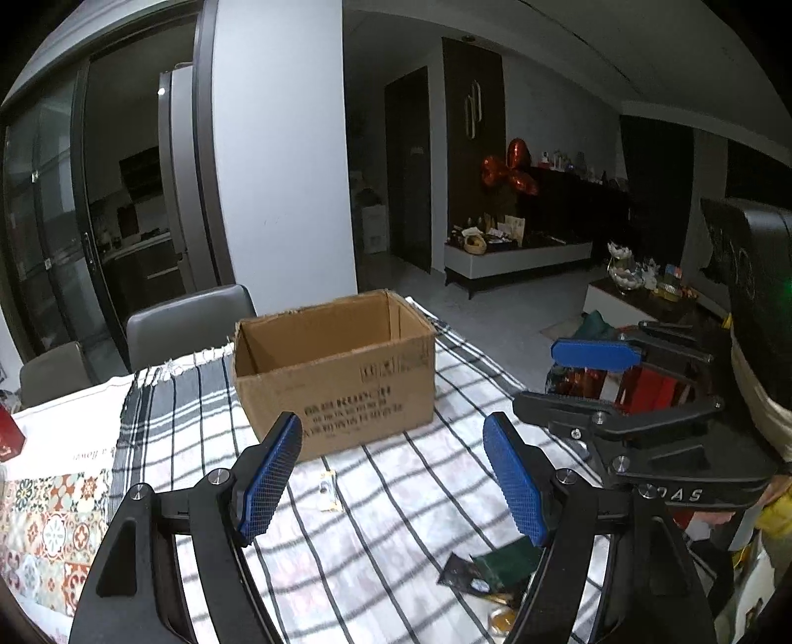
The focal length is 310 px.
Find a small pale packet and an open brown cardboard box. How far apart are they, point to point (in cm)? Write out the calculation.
Small pale packet: pixel (329, 491), depth: about 32.4 cm
Open brown cardboard box: pixel (337, 397), depth: about 33.3 cm
Gap across the image: about 11.6 cm
Depth gap = 33.3 - 32.4 = 0.9 cm
Total distance = sqrt(gap across the image^2 + depth gap^2) = sqrt(11.6^2 + 0.9^2) = 11.6 cm
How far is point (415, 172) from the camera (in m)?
2.717
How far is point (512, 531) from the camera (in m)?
0.272
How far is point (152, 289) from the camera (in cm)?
253.3
